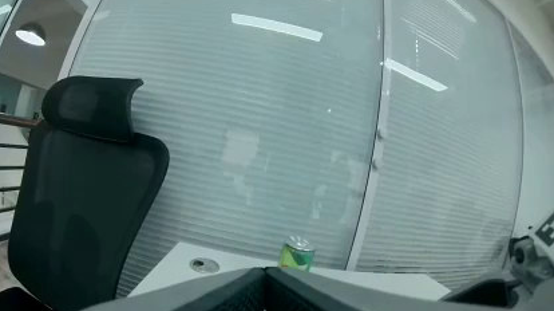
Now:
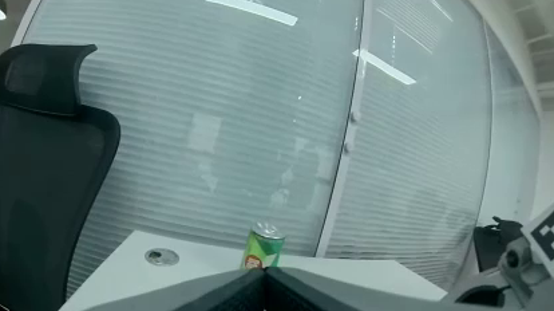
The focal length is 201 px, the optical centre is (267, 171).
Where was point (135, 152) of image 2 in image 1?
[180, 171]
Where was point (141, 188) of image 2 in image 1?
[183, 202]
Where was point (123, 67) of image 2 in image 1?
[163, 93]
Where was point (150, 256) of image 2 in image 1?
[194, 265]
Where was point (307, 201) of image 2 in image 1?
[339, 213]
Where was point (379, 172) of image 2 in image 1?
[411, 182]
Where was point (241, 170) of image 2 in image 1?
[276, 185]
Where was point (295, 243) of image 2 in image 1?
[327, 256]
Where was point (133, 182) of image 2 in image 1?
[177, 199]
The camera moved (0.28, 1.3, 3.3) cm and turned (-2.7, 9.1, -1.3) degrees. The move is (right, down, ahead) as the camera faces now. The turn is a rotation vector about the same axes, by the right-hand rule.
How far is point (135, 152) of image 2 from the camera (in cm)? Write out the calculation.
Match in image 1: (180, 171)
Lens distortion: too large to triangulate
Depth ≈ 46.4 cm
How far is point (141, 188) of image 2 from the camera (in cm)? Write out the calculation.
Match in image 1: (183, 202)
Lens distortion: too large to triangulate
Depth ≈ 47.5 cm
